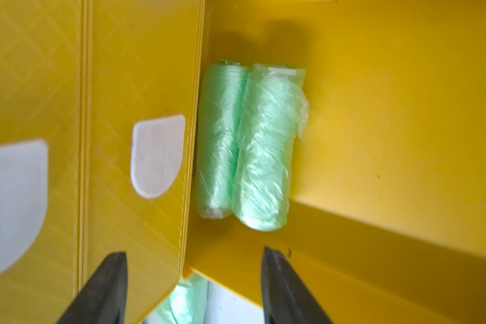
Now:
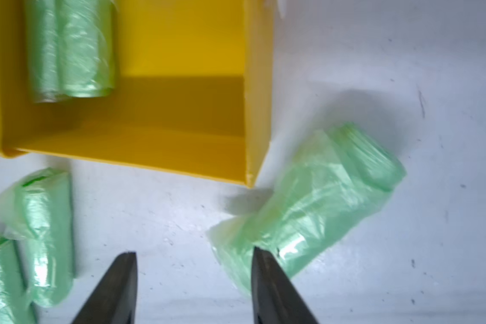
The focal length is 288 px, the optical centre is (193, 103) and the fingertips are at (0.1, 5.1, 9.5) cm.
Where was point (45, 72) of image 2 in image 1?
[215, 189]
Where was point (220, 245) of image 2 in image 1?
out of view
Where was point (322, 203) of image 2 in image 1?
out of view
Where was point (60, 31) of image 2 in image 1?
[242, 160]
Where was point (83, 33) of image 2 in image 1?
[269, 170]
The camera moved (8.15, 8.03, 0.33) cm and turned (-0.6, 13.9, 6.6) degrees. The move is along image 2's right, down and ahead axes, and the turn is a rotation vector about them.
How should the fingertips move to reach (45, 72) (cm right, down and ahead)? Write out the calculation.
Match in image 1: (215, 189)
Lens distortion: small
Corrected for the turn = (215, 189) rotated by (0.6, -13.9, -6.6) degrees = (155, 187)
Parallax in y = 187 - 72 = 115 px
Pixels from centre = 187 - 103 = 84 px
Depth = (focal length * move down - pixels from centre * move ahead) / parallax = (288 * 8.03 - 84 * 0.33) / 115 = (2312.64 - 27.72) / 115 = 2284.92 / 115 = 19.9 cm
Right of the camera = (x - centre x) * depth / focal length = (45 - 193) * 19.9 / 288 = -10.2 cm
Down from the camera = (y - centre y) * depth / focal length = (72 - 103) * 19.9 / 288 = -2.1 cm
From the fingertips = (right, down, depth) - fingertips = (-10.2, -2.1, 19.9) - (0.1, 5.1, 9.5) = (-10.3, -7.2, 10.4) cm
Between the fingers? no
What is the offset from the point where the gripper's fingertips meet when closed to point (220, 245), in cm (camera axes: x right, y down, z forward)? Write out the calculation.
Match in image 1: out of view, so can't triangulate
Estimated depth ~ 18.1 cm
Right of the camera ~ 1.7 cm
Down from the camera ~ 8.3 cm
From the fingertips = (right, down, depth) - fingertips = (1.7, 8.3, 18.1) - (0.1, 5.1, 9.5) = (1.6, 3.2, 8.6) cm
Between the fingers? no
